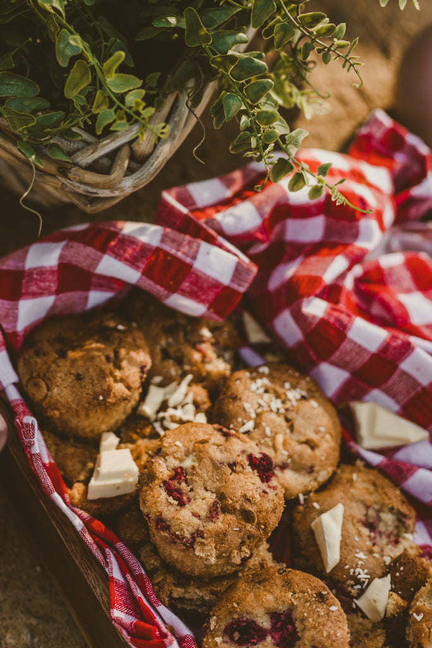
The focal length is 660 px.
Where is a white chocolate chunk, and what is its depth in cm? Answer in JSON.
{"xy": [329, 535], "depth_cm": 32.6}
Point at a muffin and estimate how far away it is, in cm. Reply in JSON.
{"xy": [209, 498], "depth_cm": 30.4}
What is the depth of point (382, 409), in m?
0.381
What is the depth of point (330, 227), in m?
0.405
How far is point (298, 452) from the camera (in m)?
0.346
